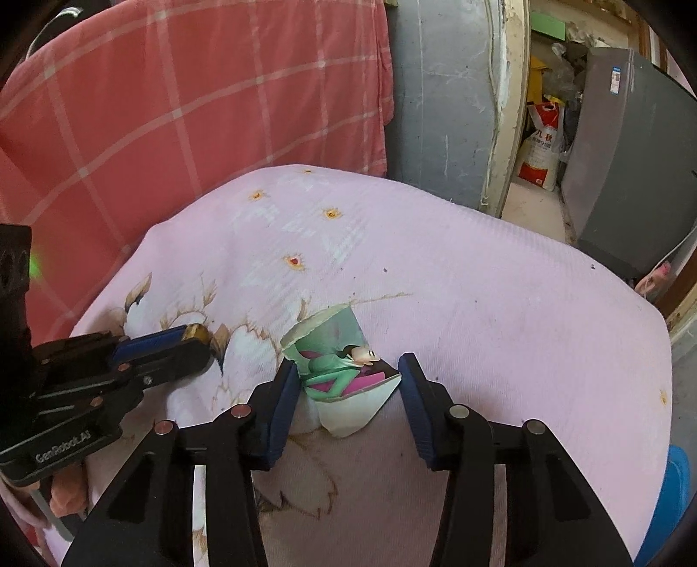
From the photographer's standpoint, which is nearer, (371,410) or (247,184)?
(371,410)

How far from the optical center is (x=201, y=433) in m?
0.07

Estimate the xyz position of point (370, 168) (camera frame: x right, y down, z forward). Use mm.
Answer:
(47, -232, 469)

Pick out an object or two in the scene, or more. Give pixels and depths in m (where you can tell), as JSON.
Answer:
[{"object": "torn cartoon-printed paper wrapper", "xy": [344, 364], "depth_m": 0.112}, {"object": "blue bin", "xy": [669, 502]}, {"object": "red checked cloth", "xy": [183, 100], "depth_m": 0.164}]

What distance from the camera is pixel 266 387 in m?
0.09

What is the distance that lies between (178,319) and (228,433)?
102mm

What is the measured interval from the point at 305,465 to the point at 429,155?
61.0cm

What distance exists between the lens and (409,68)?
0.39m

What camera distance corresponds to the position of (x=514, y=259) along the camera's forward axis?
144 mm

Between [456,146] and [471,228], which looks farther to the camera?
[456,146]

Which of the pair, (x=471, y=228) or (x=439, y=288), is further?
(x=471, y=228)

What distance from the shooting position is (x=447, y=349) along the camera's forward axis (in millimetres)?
115

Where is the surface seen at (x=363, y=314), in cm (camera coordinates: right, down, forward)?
(0.9, 1.2, 13.5)

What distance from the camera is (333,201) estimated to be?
191mm

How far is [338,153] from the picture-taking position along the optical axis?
1.266ft

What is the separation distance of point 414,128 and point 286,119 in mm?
342

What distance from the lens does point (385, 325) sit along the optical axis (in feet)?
0.42

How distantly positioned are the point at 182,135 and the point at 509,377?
1.011ft
